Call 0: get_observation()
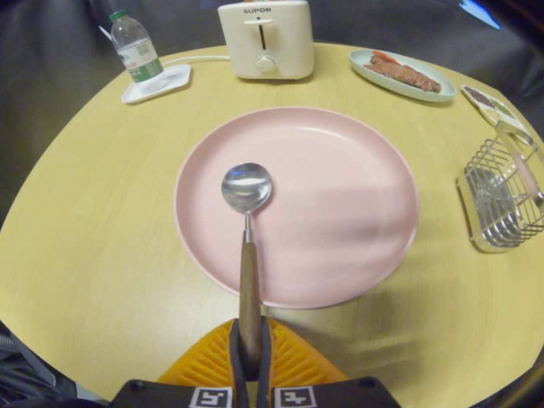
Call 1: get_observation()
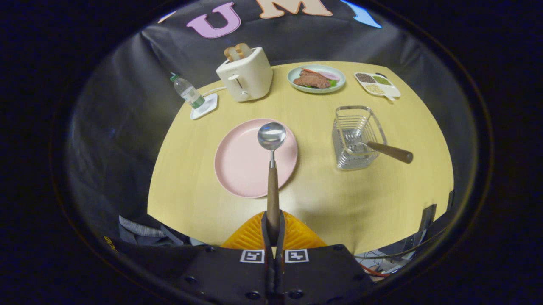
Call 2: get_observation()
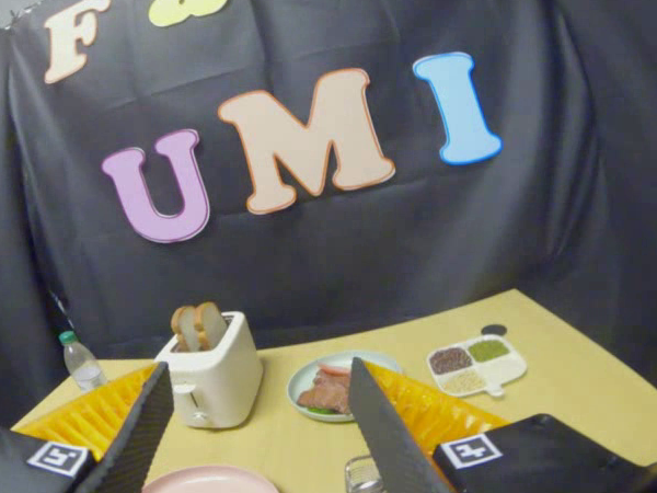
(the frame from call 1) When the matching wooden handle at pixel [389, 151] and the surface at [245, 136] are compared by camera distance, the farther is the surface at [245, 136].
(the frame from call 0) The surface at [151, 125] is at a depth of 318 mm.
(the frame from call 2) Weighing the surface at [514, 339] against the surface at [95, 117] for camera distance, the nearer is the surface at [514, 339].
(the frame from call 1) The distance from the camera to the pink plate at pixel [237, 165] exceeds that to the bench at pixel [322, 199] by 83 mm.
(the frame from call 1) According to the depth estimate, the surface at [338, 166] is 264 mm from the camera.
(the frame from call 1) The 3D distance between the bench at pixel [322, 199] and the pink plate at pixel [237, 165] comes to 215 mm.
